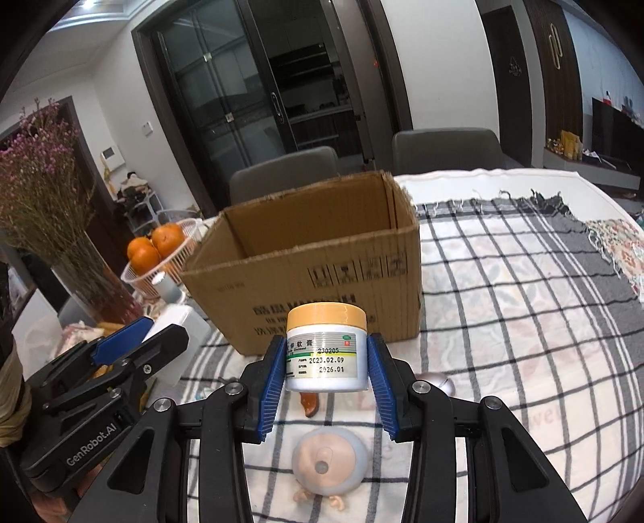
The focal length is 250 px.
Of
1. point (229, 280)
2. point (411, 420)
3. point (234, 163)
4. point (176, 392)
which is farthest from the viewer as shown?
point (234, 163)

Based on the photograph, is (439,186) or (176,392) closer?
(176,392)

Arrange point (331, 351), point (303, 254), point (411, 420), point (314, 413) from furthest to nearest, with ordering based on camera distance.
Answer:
point (314, 413), point (303, 254), point (331, 351), point (411, 420)

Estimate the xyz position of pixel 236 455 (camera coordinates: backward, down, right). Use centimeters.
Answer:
(-4.9, 4.6, -2.3)

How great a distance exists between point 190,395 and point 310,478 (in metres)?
0.214

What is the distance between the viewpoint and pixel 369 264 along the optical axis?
0.192 meters

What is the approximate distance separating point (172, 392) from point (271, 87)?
5.092 feet

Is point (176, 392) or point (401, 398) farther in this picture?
point (176, 392)

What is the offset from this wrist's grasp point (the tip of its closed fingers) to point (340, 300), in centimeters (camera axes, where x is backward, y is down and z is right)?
(-9.3, -1.6, 1.2)

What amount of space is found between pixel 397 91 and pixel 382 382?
4.797ft

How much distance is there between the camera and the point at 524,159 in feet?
6.569

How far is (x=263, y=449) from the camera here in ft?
0.697

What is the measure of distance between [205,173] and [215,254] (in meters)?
1.675

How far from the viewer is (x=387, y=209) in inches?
12.26

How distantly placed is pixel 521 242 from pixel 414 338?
0.271 m

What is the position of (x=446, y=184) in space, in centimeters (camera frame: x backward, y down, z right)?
(-53.6, -23.2, 30.0)

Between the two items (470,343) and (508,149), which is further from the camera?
(508,149)

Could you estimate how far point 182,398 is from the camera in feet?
0.916

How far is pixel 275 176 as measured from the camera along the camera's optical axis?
69.2 centimetres

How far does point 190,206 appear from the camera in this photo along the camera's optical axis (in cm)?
163.8

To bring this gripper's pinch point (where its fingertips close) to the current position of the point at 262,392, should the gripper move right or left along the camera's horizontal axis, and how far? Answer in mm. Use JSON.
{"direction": "left", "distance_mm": 22}

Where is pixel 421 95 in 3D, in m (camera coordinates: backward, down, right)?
(-1.023, -1.002, 0.526)

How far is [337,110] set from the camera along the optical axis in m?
2.682

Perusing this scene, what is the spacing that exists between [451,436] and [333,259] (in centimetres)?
15.5

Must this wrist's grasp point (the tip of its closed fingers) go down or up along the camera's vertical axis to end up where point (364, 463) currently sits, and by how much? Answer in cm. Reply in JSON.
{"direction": "down", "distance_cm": 12.3}

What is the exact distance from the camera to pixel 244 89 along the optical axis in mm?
1153

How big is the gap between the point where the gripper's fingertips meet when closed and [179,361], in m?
0.095
